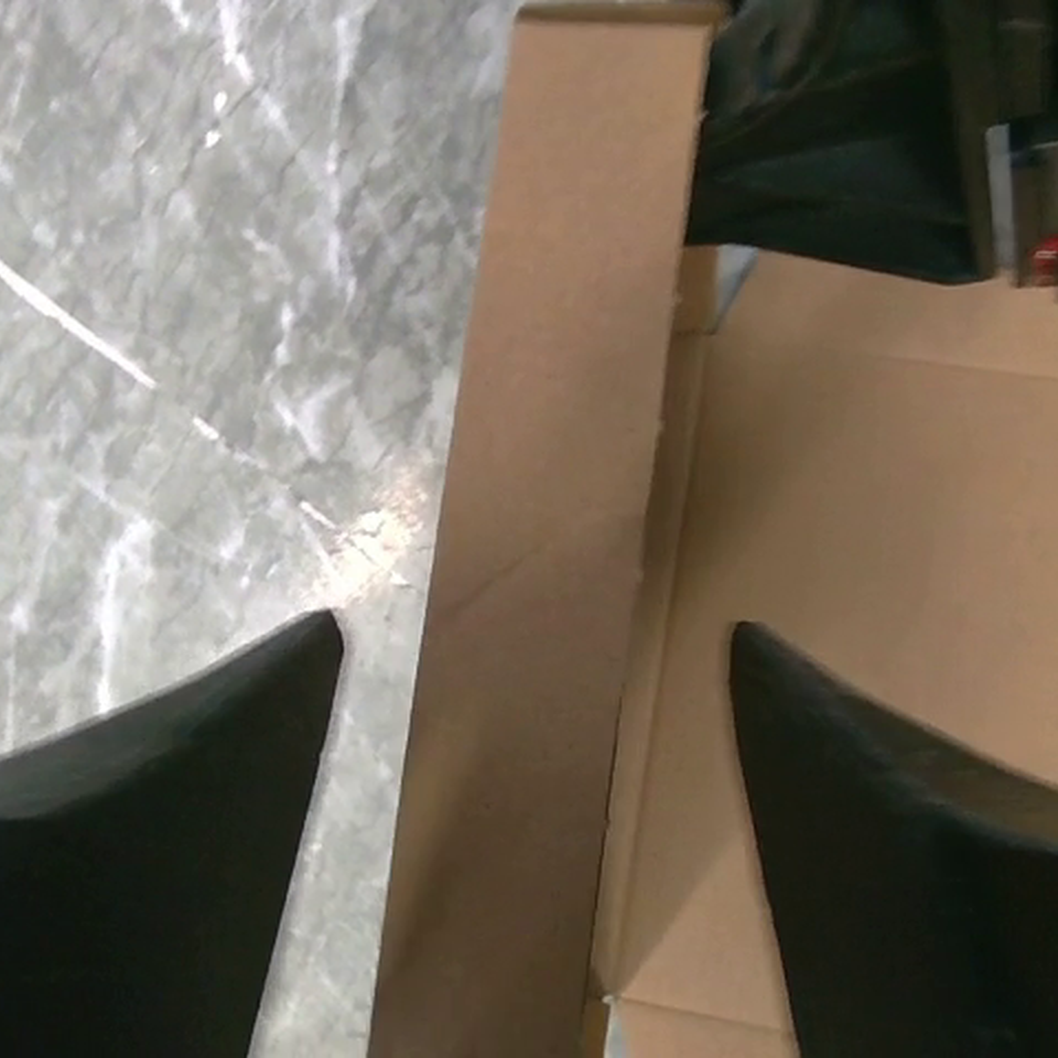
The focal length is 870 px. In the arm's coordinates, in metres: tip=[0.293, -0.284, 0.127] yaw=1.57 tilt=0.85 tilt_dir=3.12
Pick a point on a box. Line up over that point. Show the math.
Box: at (957, 486)
Going straight down, the gripper lands at: (531, 637)
Gap right in the image ≈ 0.124 m
Gap up in the image ≈ 0.030 m
Image right, in the arm's axes = (cos(yaw), sin(yaw)) = (cos(1.57), sin(1.57)) = (0.001, 1.000)
Image up, in the arm's axes = (-sin(yaw), cos(yaw)) = (-1.000, 0.001)
Move = gap right · image right + gap up · image up = 0.124 · (0.001, 1.000) + 0.030 · (-1.000, 0.001) = (-0.030, 0.124) m
Target = tip + move = (0.293, -0.284) + (-0.030, 0.124) = (0.263, -0.160) m
Distance to move = √((-0.030)² + 0.124²) = 0.128 m
Lined up already (within 0.02 m)? 0.128 ≥ 0.02, so no
